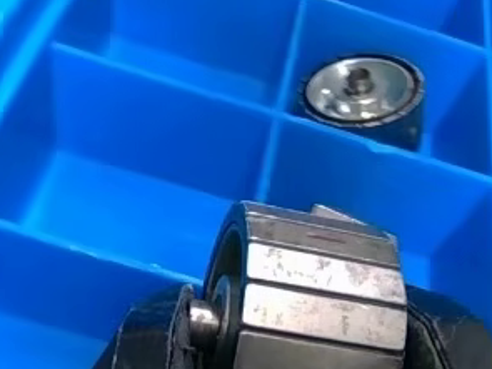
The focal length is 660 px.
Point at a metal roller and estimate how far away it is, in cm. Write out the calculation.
Pixel: (301, 319)
Edge pixels: (190, 326), (402, 350)
Apparent size = sqrt((402 - 190)^2 + (350 - 326)^2) = 213 px
Physical size ≈ 2.7 cm
Depth = focal length * physical size / apparent size = 660 * 2.7 / 213 = 8.4 cm
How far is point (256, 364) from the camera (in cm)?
7.9
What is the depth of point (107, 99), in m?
0.14
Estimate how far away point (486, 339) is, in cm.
7.7
